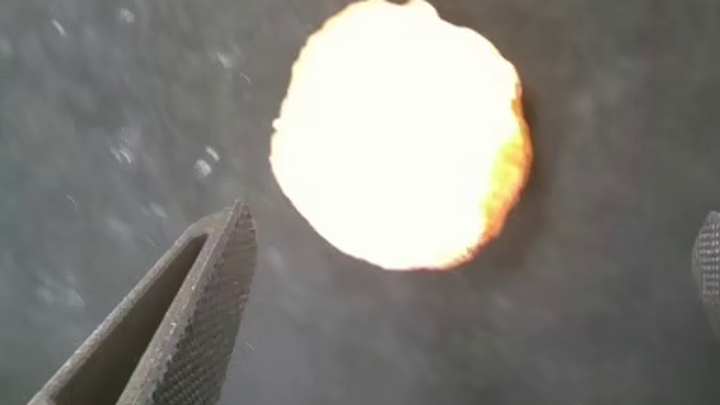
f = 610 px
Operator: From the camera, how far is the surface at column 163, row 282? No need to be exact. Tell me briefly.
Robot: About 107 mm from the camera.
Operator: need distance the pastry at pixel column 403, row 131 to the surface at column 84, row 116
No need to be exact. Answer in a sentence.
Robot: My estimate is 130 mm.
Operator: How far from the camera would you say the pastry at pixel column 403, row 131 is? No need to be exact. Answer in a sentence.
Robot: The camera is 161 mm from the pastry at pixel column 403, row 131.
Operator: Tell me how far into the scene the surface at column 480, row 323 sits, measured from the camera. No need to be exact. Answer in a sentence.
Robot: It's 211 mm away.
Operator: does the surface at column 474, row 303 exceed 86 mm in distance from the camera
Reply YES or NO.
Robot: YES.
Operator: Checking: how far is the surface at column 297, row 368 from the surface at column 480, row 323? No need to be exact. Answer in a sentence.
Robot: It comes to 71 mm.
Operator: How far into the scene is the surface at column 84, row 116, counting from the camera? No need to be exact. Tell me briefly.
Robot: 231 mm, roughly.
